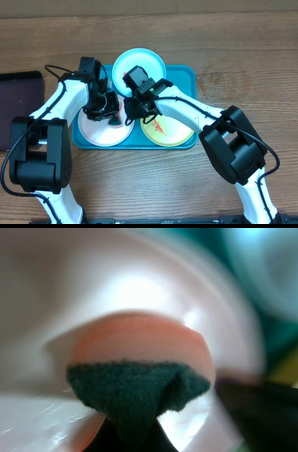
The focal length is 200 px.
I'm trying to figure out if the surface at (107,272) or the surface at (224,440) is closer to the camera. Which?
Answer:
The surface at (107,272)
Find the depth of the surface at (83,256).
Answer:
Roughly 68 mm
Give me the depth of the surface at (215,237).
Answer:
Roughly 84 mm
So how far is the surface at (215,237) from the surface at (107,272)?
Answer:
Roughly 47 mm
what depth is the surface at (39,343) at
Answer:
Roughly 74 mm
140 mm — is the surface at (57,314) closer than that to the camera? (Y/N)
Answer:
Y
